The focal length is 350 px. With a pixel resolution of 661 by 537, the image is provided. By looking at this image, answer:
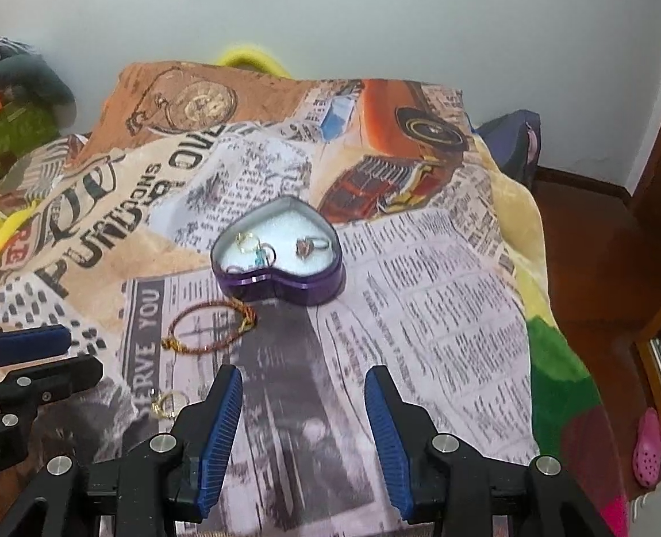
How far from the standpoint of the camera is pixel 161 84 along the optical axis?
22.41 inches

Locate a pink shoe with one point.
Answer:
(650, 447)

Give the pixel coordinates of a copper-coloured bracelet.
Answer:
(210, 326)

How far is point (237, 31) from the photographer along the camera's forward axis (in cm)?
114.4

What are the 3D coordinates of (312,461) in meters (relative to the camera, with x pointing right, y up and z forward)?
(-0.008, -0.101, 0.167)

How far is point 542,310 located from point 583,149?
67.40 inches

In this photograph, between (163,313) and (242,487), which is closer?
(242,487)

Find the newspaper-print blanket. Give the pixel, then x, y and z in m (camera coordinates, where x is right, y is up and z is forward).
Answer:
(426, 283), at (0.077, -0.011, 0.280)

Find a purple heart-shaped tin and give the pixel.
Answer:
(288, 290)

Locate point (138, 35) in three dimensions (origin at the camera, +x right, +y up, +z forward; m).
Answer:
(-0.770, 1.003, 1.096)

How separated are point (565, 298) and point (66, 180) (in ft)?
4.777

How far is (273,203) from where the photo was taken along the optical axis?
31.1 cm

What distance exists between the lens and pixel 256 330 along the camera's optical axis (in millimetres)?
243

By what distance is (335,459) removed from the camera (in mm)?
168

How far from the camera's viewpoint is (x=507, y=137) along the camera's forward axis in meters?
1.205

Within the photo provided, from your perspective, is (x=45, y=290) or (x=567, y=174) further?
(x=567, y=174)

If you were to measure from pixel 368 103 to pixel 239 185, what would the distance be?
0.438m

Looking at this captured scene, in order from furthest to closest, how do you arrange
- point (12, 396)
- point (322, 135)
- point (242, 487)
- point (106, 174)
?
point (322, 135)
point (106, 174)
point (242, 487)
point (12, 396)

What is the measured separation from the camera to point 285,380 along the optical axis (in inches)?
8.22

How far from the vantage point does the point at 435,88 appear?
26.95 inches

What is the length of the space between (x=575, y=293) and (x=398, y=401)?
1.322 m
